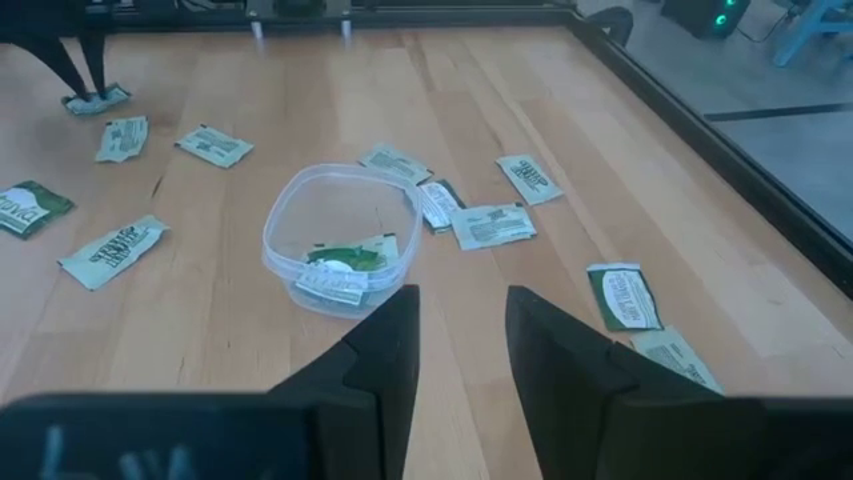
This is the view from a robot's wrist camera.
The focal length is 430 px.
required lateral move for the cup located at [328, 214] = Left.
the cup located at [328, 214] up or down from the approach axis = Down.
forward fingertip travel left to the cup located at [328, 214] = 0.212 m.
